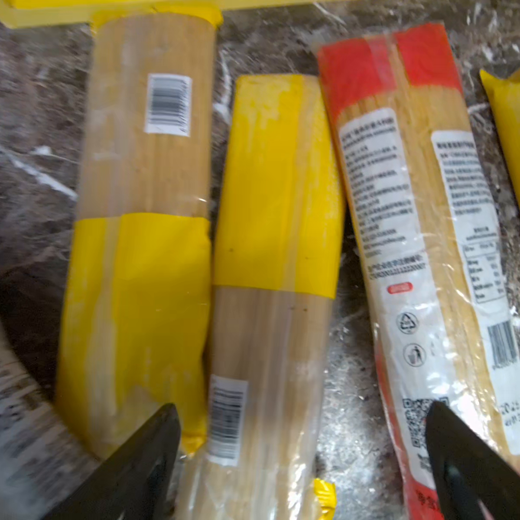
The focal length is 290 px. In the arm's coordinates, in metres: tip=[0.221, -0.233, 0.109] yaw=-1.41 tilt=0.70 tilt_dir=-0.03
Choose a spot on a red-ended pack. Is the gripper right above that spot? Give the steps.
Red-ended pack: at (422, 208)
Where the gripper would land: (283, 381)
Gap right in the picture ≈ 0.072 m
Gap up in the picture ≈ 0.084 m
Picture right, in the arm's axes = (cos(yaw), sin(yaw)) = (cos(-1.41), sin(-1.41)) = (0.160, -0.987)
Picture up, in the arm's axes = (-sin(yaw), cos(yaw)) = (0.987, 0.160)
Move = gap right × picture right + gap up × picture up = 0.072 × (0.160, -0.987) + 0.084 × (0.987, 0.160) = (0.094, -0.058) m
New position = tip + move = (0.221, -0.233) + (0.094, -0.058) = (0.315, -0.291) m
Distance to move = √(0.094² + (-0.058)²) = 0.110 m
Lined up (within 0.02 m)? 0.110 ≥ 0.02, so no
